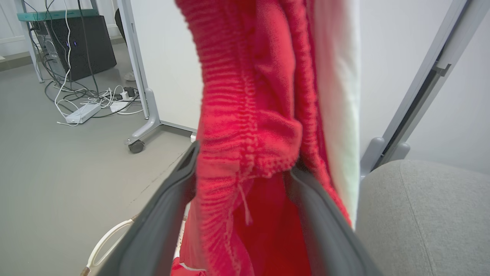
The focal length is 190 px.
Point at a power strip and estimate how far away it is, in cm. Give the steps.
Position in the image: (82, 114)
Edge pixels: (68, 123), (99, 104)
Apparent size = √((99 − 68)² + (123 − 104)²) = 36 px
Physical size ≈ 20.6 cm
Depth = focal length × physical size ÷ apparent size = 190 × 20.6 ÷ 36 = 108.7 cm
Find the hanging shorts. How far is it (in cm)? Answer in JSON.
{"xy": [245, 76], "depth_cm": 8.2}
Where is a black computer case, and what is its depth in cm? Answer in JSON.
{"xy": [82, 42], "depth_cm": 144.2}
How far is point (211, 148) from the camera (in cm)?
8.2
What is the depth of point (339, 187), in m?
0.09
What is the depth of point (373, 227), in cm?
32.9
